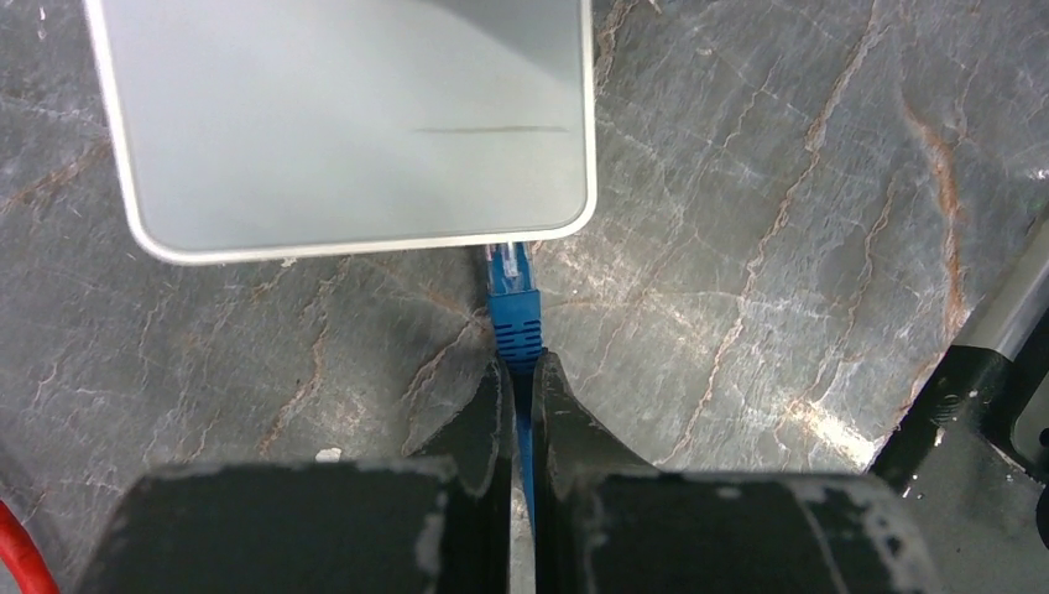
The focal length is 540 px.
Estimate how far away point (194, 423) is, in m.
0.140
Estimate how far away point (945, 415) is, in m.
0.183
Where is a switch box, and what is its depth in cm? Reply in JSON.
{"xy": [346, 124], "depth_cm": 11.9}
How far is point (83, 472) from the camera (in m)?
0.137
